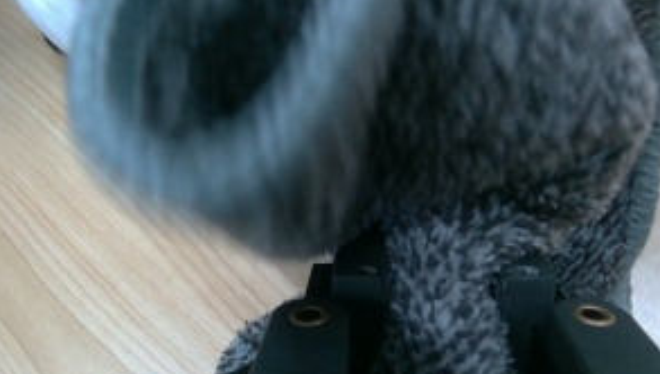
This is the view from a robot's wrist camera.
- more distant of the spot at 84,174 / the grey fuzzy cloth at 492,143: the spot at 84,174
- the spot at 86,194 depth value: 20.7cm
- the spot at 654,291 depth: 13.0cm
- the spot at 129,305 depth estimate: 18.0cm
